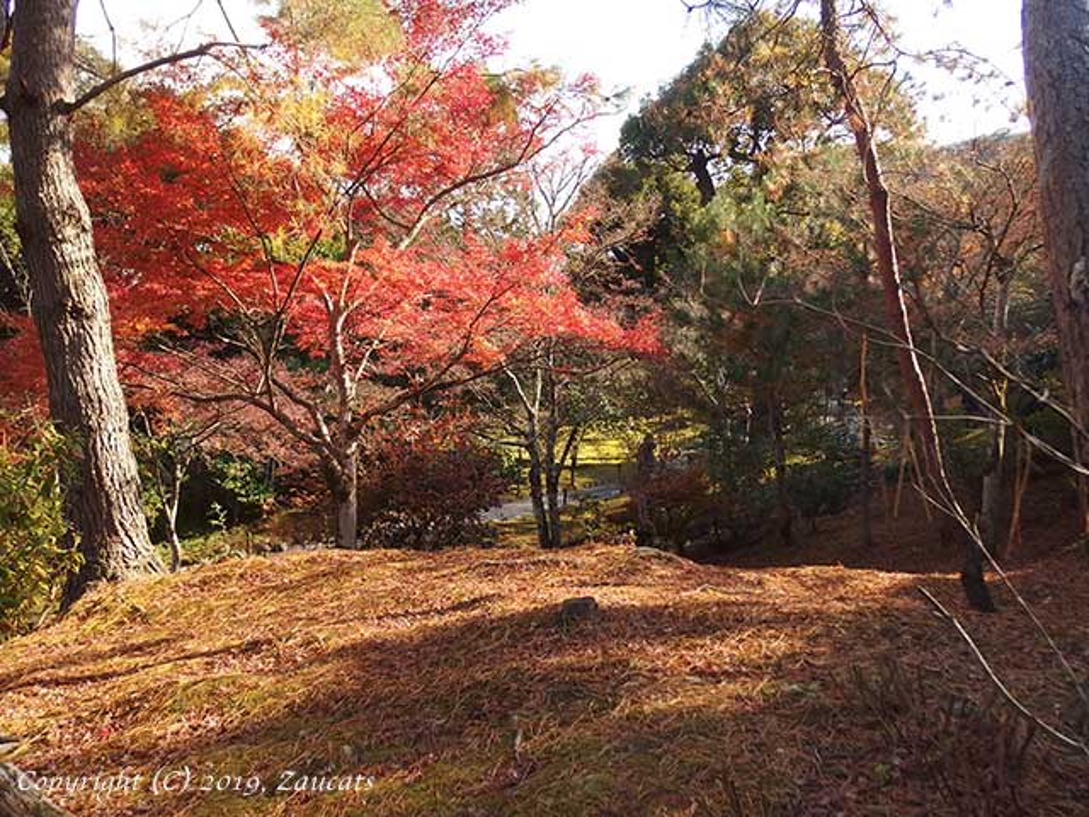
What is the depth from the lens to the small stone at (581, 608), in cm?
282.8
